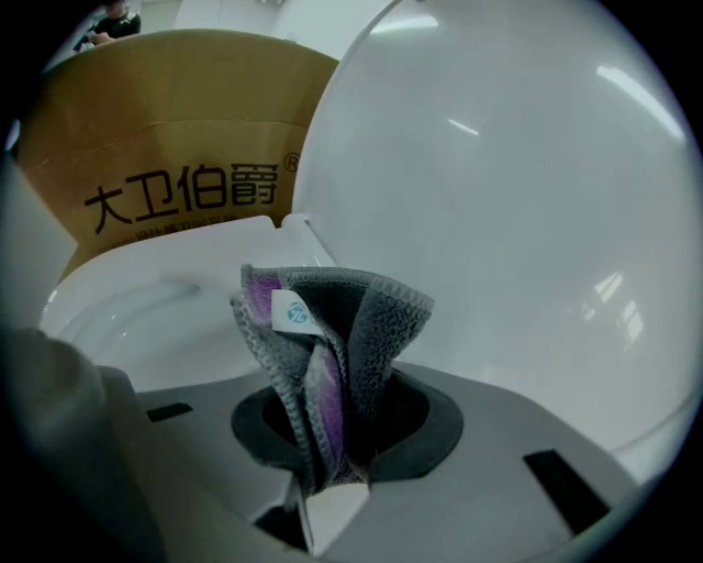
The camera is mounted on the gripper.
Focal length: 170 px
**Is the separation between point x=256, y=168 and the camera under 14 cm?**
no

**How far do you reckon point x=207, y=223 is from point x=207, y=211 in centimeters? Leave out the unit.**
2.4

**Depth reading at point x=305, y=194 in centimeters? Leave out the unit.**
18.8

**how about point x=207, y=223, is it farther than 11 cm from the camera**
yes

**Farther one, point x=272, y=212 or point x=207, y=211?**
point x=272, y=212

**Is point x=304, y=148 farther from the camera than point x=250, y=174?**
no

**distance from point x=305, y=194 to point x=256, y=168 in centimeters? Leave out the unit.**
13.2

